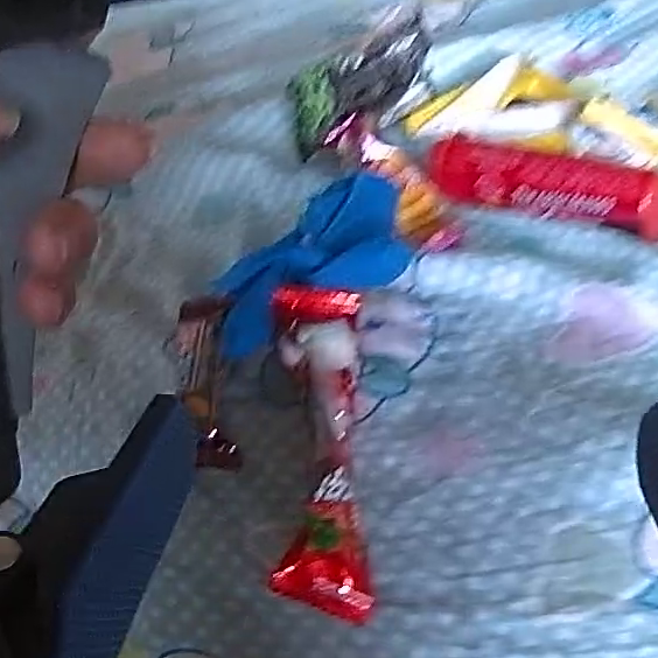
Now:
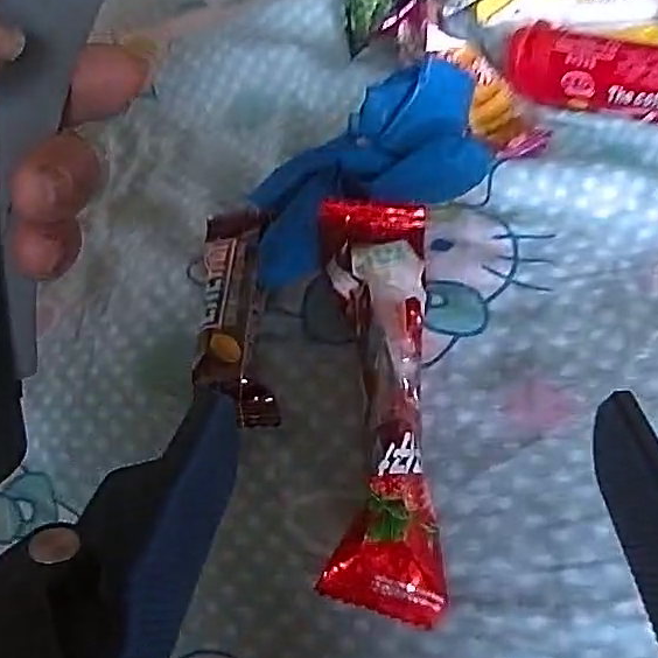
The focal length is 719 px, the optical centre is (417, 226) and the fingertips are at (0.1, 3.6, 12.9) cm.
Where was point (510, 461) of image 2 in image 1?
[425, 494]
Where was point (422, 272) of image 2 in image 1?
[356, 346]
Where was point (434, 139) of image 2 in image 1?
[366, 238]
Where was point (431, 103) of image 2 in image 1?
[363, 207]
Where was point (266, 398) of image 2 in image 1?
[230, 448]
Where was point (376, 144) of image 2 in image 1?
[317, 242]
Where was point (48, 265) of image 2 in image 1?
[52, 316]
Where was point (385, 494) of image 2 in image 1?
[320, 514]
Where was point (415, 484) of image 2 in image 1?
[345, 508]
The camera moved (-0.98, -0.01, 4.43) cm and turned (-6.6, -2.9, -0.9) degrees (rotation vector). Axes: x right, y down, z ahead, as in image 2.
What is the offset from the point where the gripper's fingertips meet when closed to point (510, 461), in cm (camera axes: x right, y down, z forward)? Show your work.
Same point in image 1: (425, 494)
Lens distortion: too large to triangulate
Estimated depth ≈ 15.7 cm
Right of the camera ≈ 2.1 cm
Down from the camera ≈ 5.4 cm
From the fingertips = (right, down, depth) - fingertips = (2.1, 5.4, 15.7) - (0.1, 3.6, 12.9) = (2.0, 1.8, 2.8) cm
Between the fingers? no
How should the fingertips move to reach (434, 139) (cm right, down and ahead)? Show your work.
Same point in image 1: (366, 238)
Lens distortion: small
With the camera's turn undone = (366, 238) rotated by (6.6, 2.9, 0.9) degrees = (403, 154)
Parallax in x = 403 - 434 = -31 px
Pixels from centre = 403 - 417 = -14 px
Depth = (focal length * move right - pixels from centre * move ahead) / parallax = (719 * (-0.98) - (-14) * 4.43) / (-31) = (-704.62 - (-62.02)) / (-31) = -642.6 / (-31) = 20.7 cm
Right of the camera = (x - centre x) * depth / focal length = (434 - 417) * 20.7 / 719 = 0.5 cm
Down from the camera = (y - centre y) * depth / focal length = (139 - 226) * 20.7 / 719 = -2.5 cm
From the fingertips = (right, down, depth) - fingertips = (0.5, -2.5, 20.7) - (0.1, 3.6, 12.9) = (0.4, -6.1, 7.8) cm
Between the fingers? no
